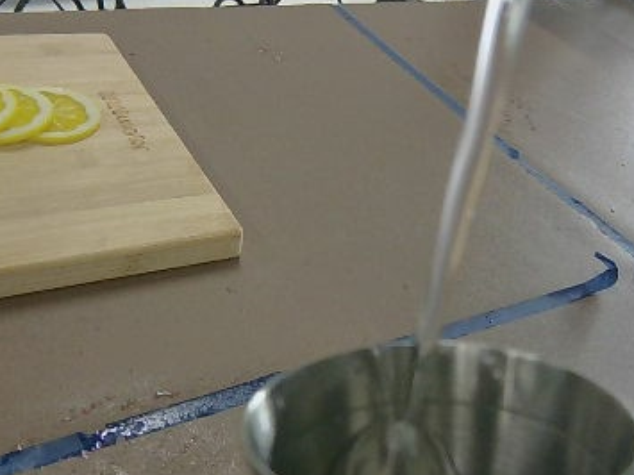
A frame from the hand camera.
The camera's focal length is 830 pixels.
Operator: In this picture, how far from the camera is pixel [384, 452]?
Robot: That's 13.4 cm.
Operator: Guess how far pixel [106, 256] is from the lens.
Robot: 39.4 cm or so.
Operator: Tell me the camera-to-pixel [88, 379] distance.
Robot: The depth is 35.1 cm.
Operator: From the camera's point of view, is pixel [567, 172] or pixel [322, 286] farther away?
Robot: I think pixel [567, 172].
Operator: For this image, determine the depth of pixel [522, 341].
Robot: 42.0 cm, roughly.
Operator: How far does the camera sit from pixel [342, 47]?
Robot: It's 68.2 cm away.
